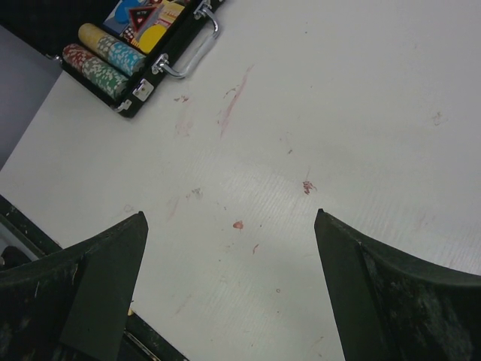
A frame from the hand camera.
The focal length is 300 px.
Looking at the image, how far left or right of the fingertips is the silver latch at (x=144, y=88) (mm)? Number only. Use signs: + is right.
-137

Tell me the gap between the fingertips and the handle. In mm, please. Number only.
360

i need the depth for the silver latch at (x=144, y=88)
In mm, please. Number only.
436

